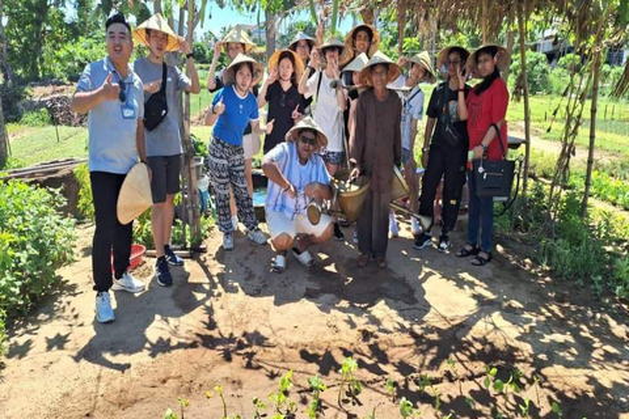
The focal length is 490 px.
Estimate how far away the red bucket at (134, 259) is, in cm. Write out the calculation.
Opposite edges: (111, 257), (144, 257)
Real span ≈ 29.4 cm
Span in pixels = 144 − 111 = 33 px
Depth = focal length × real span / span in pixels = 490 × 29.4 / 33 = 436.5 cm
